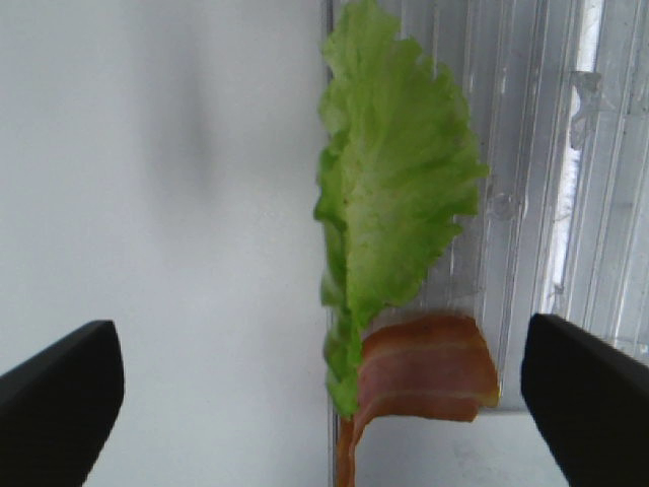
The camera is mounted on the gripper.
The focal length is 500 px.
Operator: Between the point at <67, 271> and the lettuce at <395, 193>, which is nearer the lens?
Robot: lettuce at <395, 193>
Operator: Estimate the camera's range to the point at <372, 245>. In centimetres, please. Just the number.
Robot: 17.8
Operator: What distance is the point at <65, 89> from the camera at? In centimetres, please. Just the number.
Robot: 18.1
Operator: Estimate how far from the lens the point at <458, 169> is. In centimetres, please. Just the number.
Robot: 18.1
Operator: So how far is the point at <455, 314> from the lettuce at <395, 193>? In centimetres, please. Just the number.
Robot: 6.2
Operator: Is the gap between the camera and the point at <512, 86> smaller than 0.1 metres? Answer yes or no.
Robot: no
